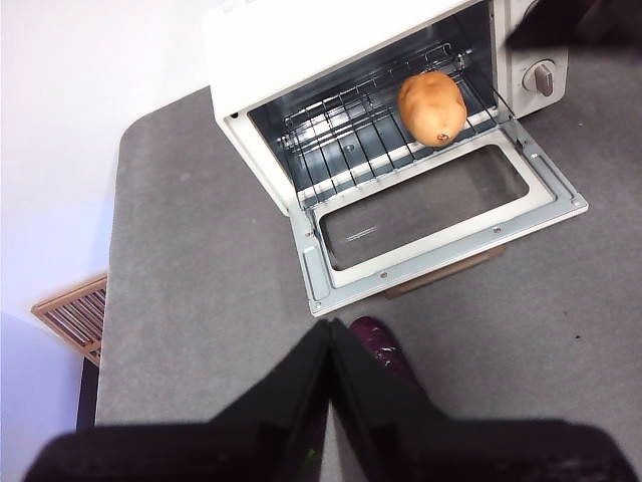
Before grasping, in my camera's picture, do I need to go up or down to point straight at the potato?
=> Up.
How far does the oven sit to either side of the jaws? [cm] A rough figure will do. Write numbers in words.
=> Three centimetres to the left.
How far is the potato displaced sideways from the gripper fingers? [cm] A rough figure will do. Write numbers in words.
=> Eleven centimetres to the right.
